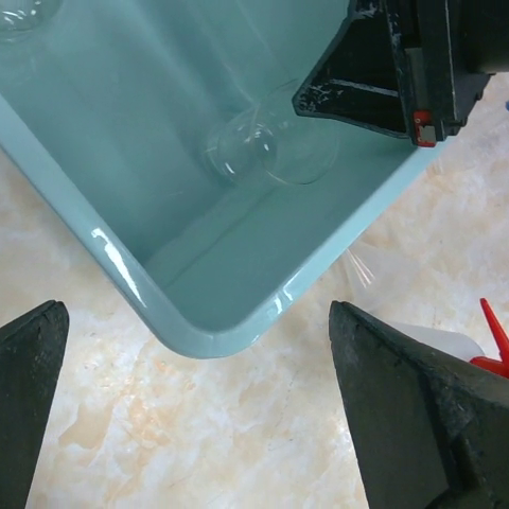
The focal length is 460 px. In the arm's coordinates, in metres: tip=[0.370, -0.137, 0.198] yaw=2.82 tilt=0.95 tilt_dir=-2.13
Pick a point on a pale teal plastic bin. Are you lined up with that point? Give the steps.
Pale teal plastic bin: at (100, 98)
Going straight down, the gripper lands at: (172, 307)
Error right in the image ~ -0.013 m
Error up in the image ~ 0.135 m
Image right, in the arm's axes = (cos(yaw), sin(yaw)) = (cos(2.82), sin(2.82)) = (-0.949, 0.316)
Image up, in the arm's axes = (-sin(yaw), cos(yaw)) = (-0.316, -0.949)
Move = error right * image right + error up * image up = -0.013 * (-0.949, 0.316) + 0.135 * (-0.316, -0.949) = (-0.030, -0.132) m
Target = tip + move = (0.370, -0.137) + (-0.030, -0.132) = (0.340, -0.269) m
Distance to move = sqrt((-0.030)**2 + (-0.132)**2) = 0.135 m
Lined up (within 0.02 m)? 0.135 >= 0.02, so no
